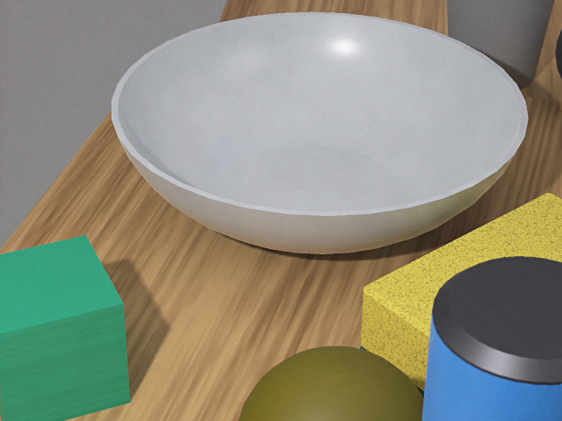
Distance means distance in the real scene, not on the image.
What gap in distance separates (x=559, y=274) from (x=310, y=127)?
33.2 cm

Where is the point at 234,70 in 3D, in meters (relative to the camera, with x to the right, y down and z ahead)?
(-0.024, -0.071, 0.694)

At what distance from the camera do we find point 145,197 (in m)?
0.648

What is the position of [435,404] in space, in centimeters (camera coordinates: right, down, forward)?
(4.2, 5.3, 36.7)

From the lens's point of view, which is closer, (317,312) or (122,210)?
(317,312)

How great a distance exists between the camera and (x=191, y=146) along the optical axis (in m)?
0.663

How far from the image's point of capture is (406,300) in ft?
1.713

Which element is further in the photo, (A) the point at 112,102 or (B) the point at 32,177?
(B) the point at 32,177

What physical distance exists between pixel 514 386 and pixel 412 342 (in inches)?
6.84

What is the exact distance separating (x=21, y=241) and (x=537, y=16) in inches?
11.60

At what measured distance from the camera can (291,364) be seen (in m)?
0.448

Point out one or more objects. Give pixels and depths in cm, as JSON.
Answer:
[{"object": "bowl", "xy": [319, 128], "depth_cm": 69.2}]

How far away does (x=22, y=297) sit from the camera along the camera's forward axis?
50.2 cm

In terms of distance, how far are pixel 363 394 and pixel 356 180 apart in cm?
23.5

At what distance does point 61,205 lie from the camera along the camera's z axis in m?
0.642

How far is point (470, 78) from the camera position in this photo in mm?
667

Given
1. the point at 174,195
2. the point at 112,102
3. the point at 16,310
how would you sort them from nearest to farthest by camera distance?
the point at 16,310
the point at 174,195
the point at 112,102

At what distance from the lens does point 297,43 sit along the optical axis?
0.702m
